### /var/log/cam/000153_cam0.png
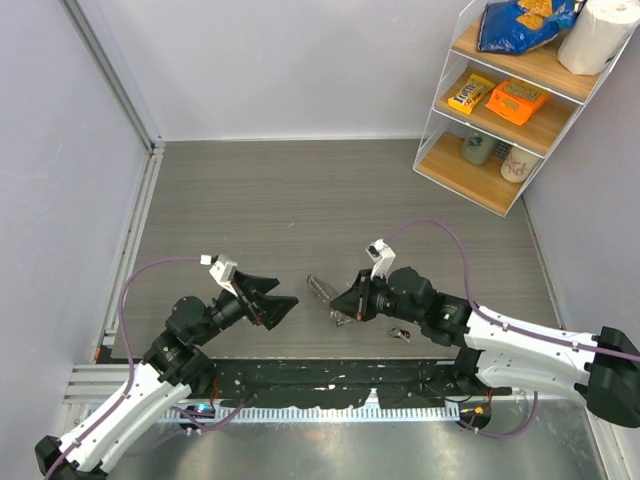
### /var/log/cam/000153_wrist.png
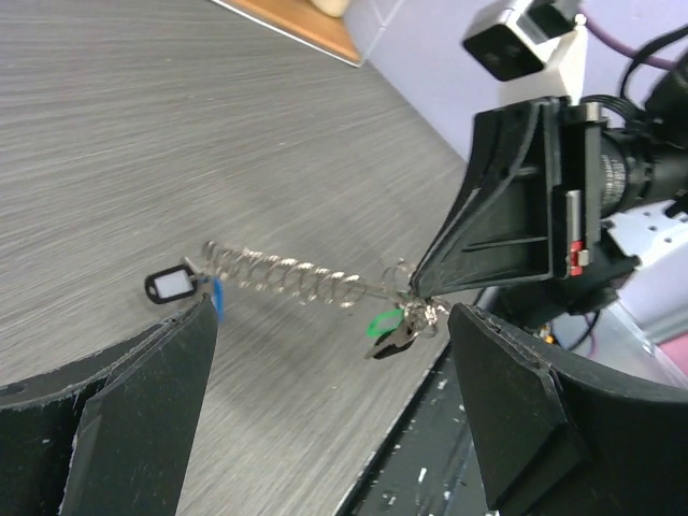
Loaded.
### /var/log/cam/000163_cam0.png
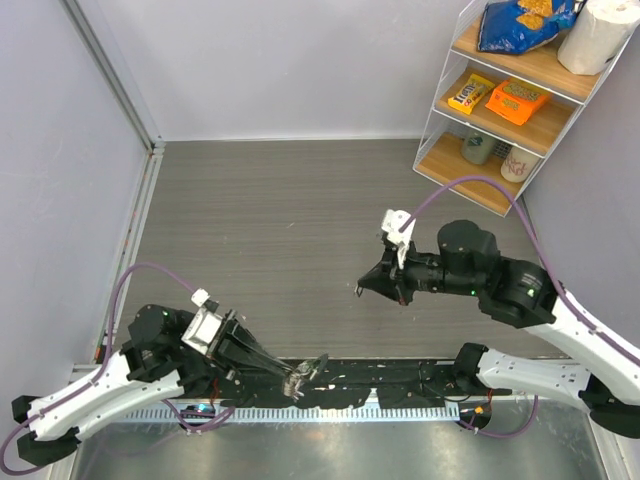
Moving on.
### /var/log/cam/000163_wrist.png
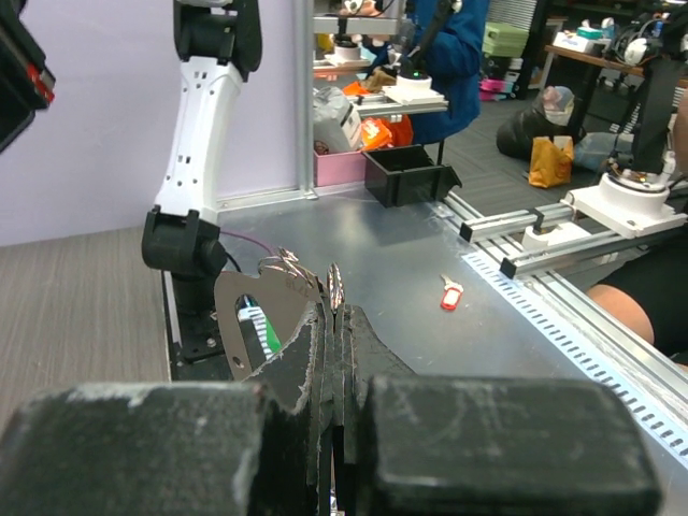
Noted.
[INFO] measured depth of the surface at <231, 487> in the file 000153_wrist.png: 260 millimeters
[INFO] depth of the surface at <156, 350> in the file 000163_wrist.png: 525 millimeters
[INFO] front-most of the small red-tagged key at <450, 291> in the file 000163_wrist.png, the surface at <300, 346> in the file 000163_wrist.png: the surface at <300, 346> in the file 000163_wrist.png
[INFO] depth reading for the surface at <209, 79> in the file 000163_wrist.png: 484 millimeters
